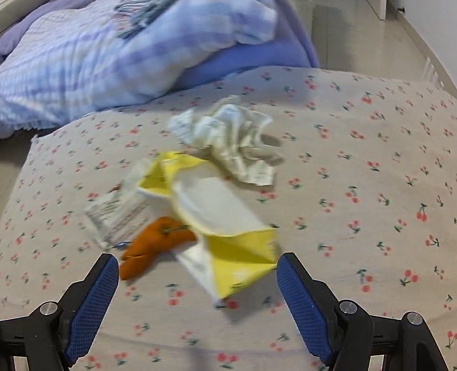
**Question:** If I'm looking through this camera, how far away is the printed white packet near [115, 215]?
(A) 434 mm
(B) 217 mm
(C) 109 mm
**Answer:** (B)

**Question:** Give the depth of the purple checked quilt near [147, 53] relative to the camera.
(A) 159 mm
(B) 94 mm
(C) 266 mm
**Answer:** (C)

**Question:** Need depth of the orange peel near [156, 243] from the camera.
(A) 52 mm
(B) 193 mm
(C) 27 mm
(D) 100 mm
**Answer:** (B)

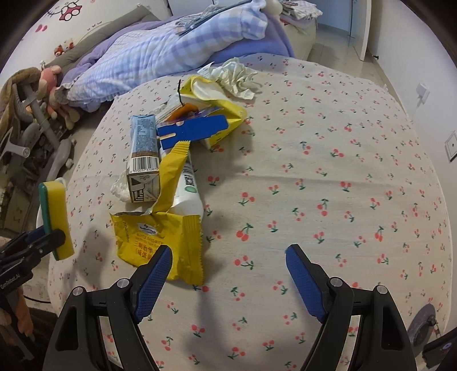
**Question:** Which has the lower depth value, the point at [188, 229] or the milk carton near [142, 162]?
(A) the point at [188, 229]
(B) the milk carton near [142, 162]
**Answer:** (A)

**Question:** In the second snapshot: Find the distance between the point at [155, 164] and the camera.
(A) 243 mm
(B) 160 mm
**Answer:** (B)

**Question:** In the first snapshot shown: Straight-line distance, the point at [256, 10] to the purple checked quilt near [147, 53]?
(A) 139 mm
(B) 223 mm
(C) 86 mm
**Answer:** (A)

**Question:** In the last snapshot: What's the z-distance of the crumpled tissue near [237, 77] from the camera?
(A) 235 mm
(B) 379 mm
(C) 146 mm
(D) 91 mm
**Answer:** (A)

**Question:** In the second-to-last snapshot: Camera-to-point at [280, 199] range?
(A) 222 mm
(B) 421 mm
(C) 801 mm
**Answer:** (A)

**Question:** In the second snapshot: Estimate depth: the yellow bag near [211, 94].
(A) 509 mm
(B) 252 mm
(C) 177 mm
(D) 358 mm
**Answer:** (C)

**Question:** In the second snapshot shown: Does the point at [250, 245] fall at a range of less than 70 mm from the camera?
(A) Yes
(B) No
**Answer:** (B)

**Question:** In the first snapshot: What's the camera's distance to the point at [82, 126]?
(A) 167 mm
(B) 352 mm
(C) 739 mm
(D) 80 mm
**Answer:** (B)

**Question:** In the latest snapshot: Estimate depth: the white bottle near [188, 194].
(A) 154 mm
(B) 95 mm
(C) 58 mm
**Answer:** (A)

